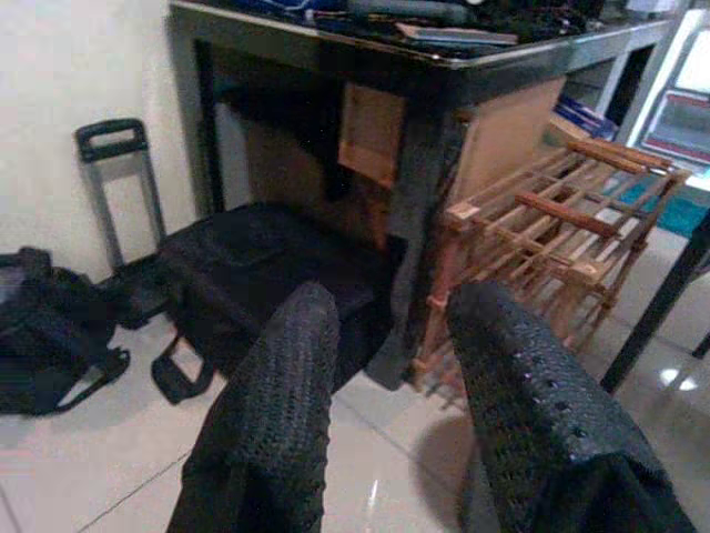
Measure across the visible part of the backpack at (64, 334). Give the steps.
Real size: about 28.9 cm
Edges: (64, 269), (64, 411)
Size in the image = 411 - 269 = 142 px
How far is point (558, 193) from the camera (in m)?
0.858
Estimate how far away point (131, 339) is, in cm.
106.3
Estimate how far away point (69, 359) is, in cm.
89.4
